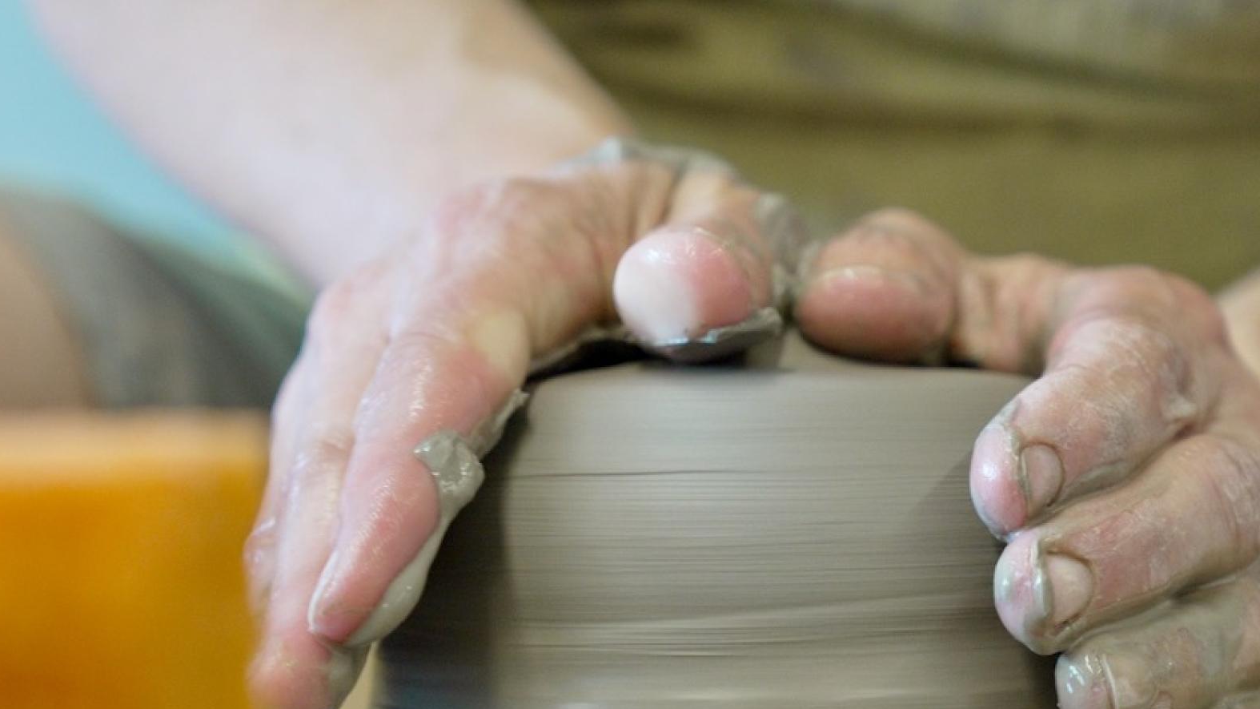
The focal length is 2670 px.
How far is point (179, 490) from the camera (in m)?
0.355
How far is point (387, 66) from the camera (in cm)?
72.9
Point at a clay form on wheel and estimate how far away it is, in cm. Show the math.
Pixel: (712, 597)
Opposite edges: (383, 666), (994, 539)
Size in pixels = √((994 - 383)² + (666 - 539)²) = 624 px
Physical size ≈ 12.0 cm
Depth = focal length × physical size / size in pixels = 2670 × 12.0 / 624 = 51.3 cm
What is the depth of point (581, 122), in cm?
68.1
